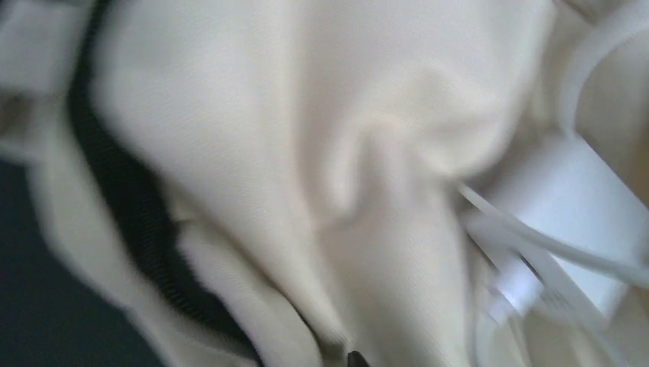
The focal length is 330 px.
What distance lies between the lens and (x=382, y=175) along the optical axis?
15.3 centimetres

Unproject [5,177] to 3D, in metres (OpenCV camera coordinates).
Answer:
(-0.159, -0.005, 0.162)

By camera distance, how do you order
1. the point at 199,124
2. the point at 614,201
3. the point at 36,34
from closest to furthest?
the point at 199,124 → the point at 36,34 → the point at 614,201

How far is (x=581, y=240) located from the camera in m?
0.16

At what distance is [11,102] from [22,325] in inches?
4.10

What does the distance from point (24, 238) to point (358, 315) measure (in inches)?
6.47

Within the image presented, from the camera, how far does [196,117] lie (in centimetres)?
12.2

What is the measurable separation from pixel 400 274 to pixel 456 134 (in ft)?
0.27

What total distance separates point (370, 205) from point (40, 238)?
161 millimetres

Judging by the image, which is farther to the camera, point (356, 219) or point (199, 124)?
point (356, 219)

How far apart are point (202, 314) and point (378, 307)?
2.68 inches

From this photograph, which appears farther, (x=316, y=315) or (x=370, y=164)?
(x=370, y=164)

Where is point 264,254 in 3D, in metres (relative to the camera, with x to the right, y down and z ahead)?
(-0.024, 0.025, 0.126)

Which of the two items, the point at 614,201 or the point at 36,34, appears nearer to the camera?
the point at 36,34

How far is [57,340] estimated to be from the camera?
15.9 cm

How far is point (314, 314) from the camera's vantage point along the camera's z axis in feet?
0.42

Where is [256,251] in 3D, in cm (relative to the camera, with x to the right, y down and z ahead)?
(-2.7, 2.5, 12.5)

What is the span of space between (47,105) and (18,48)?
27mm

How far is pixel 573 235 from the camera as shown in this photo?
15.8cm

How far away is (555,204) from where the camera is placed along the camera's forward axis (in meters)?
0.16

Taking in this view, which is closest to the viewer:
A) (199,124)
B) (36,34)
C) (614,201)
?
(199,124)

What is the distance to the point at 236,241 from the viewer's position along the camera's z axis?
0.410 ft

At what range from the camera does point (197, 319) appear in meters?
0.12
